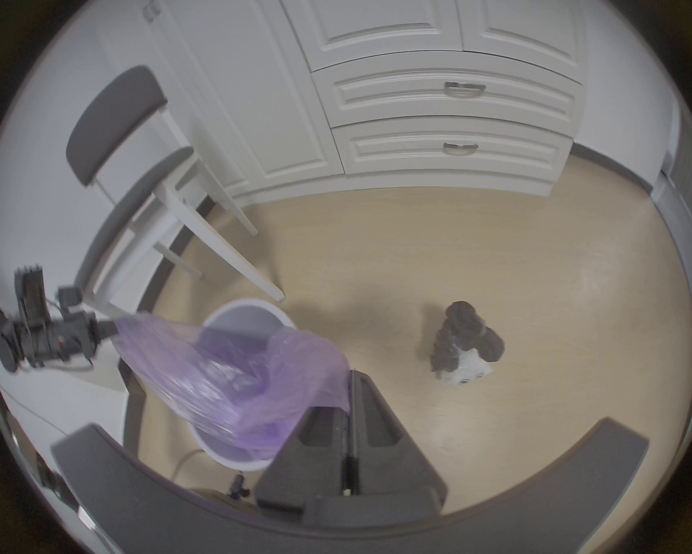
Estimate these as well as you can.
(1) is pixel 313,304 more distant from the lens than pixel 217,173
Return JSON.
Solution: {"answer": false}
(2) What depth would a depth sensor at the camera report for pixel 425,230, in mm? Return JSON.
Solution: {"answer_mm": 527}
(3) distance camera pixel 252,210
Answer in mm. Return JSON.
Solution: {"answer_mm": 870}
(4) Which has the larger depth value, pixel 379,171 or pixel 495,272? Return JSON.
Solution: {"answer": "pixel 379,171"}
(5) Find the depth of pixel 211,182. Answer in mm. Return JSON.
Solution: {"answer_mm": 494}
